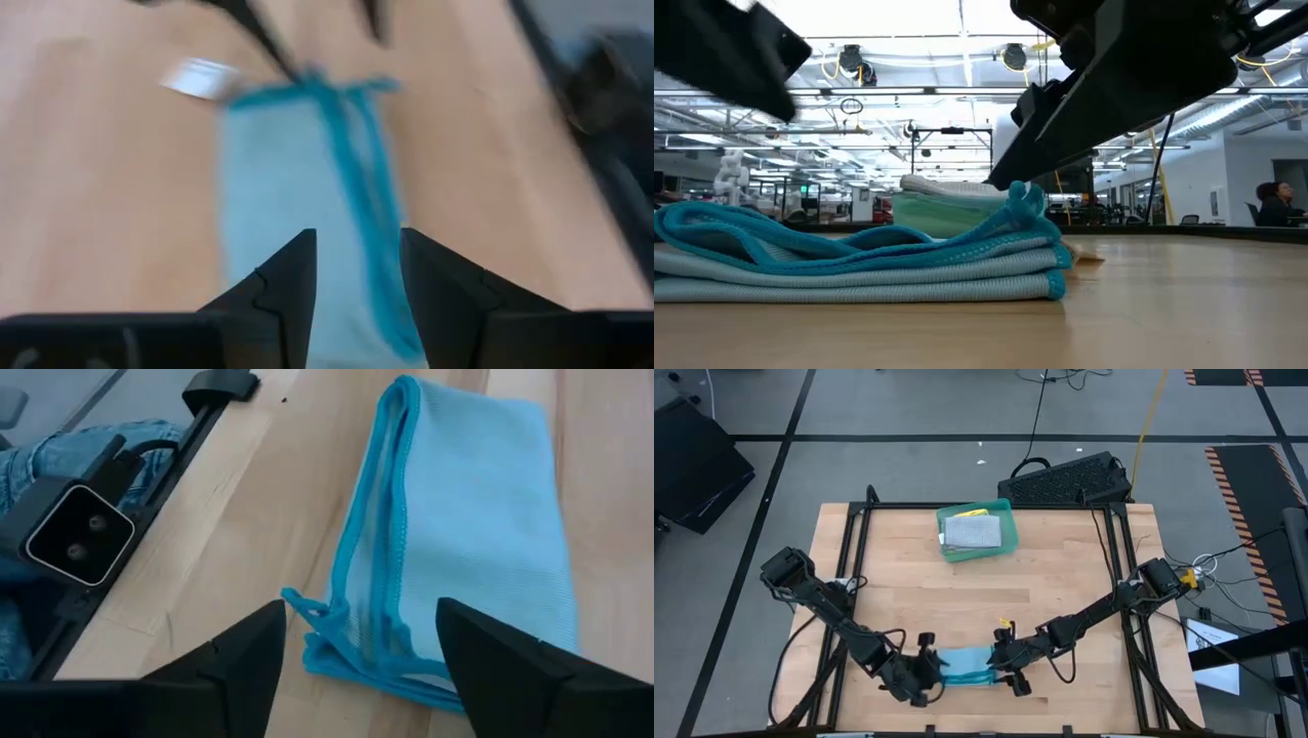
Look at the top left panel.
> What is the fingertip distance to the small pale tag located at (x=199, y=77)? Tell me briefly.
Estimated at 8.6 inches.
